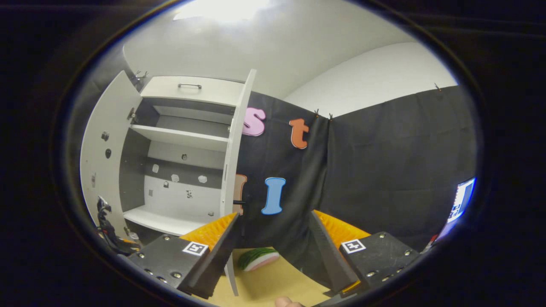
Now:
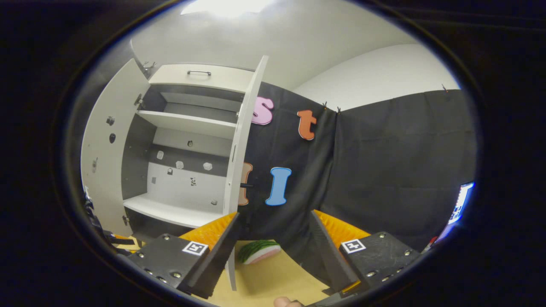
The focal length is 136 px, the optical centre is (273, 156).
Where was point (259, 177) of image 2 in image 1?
[254, 188]
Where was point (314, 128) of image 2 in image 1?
[307, 136]
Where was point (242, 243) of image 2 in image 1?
[241, 251]
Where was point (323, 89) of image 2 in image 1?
[315, 96]
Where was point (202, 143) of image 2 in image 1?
[196, 156]
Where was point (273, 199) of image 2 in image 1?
[269, 208]
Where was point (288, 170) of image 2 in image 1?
[282, 180]
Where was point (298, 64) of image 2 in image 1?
[289, 71]
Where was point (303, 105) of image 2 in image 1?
[295, 114]
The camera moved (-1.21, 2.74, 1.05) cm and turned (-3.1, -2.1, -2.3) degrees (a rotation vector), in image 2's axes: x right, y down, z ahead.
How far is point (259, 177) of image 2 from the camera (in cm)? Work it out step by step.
Match in image 1: (254, 188)
Lens distortion: small
Corrected for the turn = (254, 188) rotated by (3.1, 2.1, 2.3) degrees = (258, 180)
Shift in y = 180 - 177 = 3 px, too small to triangulate
Estimated depth ~ 84.9 cm
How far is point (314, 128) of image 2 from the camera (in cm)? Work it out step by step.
Match in image 1: (307, 136)
Lens distortion: small
Corrected for the turn = (307, 136) rotated by (3.1, 2.1, 2.3) degrees = (314, 130)
Shift in y = 130 - 128 = 2 px, too small to triangulate
Estimated depth ~ 104.8 cm
